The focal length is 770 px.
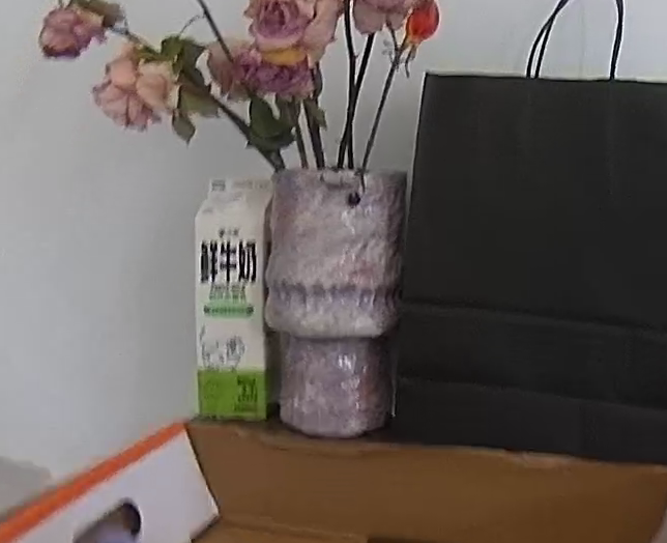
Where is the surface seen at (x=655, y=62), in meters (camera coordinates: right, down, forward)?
(0.283, -0.205, 0.655)

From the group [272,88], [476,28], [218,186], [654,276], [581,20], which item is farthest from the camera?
[218,186]

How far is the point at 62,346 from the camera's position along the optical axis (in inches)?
39.56

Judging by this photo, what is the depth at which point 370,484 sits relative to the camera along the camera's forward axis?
0.47 m

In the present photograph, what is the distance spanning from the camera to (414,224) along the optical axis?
2.153ft

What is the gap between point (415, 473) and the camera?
0.46 metres

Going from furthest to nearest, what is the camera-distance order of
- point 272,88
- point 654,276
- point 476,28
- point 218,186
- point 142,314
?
1. point 142,314
2. point 218,186
3. point 476,28
4. point 272,88
5. point 654,276

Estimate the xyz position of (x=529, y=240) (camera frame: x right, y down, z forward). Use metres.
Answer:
(0.158, -0.027, 0.616)

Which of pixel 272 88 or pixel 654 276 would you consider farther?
pixel 272 88

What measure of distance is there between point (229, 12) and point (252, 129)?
8.98 inches

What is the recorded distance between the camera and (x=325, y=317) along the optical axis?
686 mm

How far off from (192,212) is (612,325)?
50.5cm

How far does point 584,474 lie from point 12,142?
908 millimetres

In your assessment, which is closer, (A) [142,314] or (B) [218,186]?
(B) [218,186]

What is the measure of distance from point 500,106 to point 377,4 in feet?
0.45

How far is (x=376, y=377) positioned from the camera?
2.360ft

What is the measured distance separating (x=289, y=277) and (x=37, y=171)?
0.50 meters

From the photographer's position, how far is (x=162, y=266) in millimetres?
916

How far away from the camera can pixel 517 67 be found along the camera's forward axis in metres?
0.71

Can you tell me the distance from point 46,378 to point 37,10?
19.98 inches

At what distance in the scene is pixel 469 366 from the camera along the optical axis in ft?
2.09

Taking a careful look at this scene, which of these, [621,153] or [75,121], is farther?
[75,121]

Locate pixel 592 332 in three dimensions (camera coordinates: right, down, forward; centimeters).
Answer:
(20.7, 4.6, 59.2)
